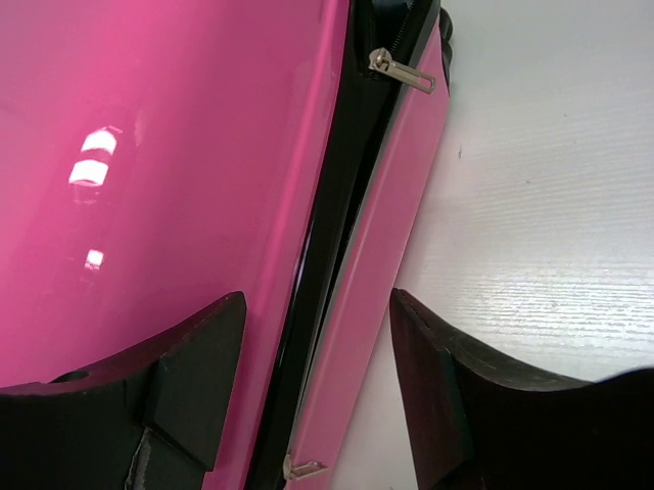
1. For this image, is the spot at pixel (140, 202) less than 87 mm away from the camera? True or false?
false
2. What's the camera's distance to the spot at pixel (332, 216)?
175 mm
3. The spot at pixel (478, 81) from the spot at pixel (332, 216), distance?
240 mm
